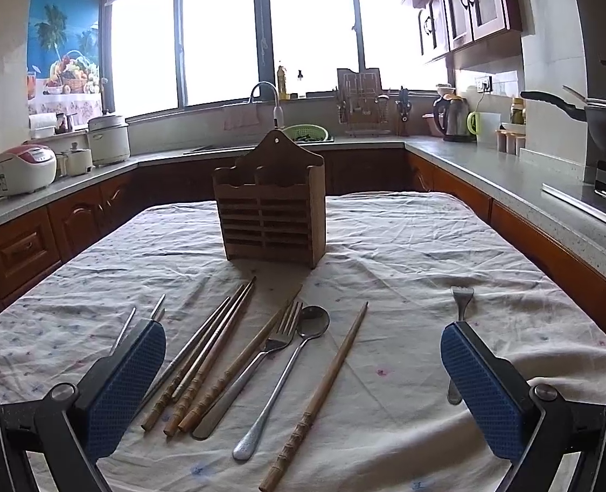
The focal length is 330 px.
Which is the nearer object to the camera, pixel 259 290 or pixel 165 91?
pixel 259 290

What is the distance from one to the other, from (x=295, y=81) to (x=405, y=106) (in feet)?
2.432

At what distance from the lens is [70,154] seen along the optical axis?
135.3 centimetres

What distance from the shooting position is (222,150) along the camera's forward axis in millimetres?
1600

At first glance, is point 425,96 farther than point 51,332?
Yes

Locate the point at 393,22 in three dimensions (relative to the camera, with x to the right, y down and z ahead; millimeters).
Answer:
(645, -1564, 1888)

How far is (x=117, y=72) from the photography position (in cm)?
213.3

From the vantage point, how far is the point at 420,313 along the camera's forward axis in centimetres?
33.4

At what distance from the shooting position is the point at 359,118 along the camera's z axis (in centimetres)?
182.2

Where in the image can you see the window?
(241, 34)

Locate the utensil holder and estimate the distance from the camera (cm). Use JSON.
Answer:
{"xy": [271, 209], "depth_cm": 44.5}

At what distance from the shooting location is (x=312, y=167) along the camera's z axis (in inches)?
16.33

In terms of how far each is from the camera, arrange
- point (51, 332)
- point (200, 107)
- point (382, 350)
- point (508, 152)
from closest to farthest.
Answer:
1. point (382, 350)
2. point (51, 332)
3. point (508, 152)
4. point (200, 107)

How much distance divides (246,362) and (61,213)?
1250 mm

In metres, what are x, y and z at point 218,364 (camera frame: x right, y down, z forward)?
(-0.076, 0.109, 0.285)

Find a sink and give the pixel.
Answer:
(241, 150)

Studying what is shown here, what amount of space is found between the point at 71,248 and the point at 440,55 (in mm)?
2040

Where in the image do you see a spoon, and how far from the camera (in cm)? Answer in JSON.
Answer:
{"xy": [313, 321], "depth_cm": 32.2}

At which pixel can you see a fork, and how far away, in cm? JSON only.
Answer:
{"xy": [265, 355], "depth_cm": 29.4}

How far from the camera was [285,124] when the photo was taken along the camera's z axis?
6.587 feet

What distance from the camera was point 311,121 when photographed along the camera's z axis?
6.556 ft

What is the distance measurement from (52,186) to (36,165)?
142 millimetres

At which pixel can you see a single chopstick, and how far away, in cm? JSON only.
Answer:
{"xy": [319, 395], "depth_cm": 24.2}
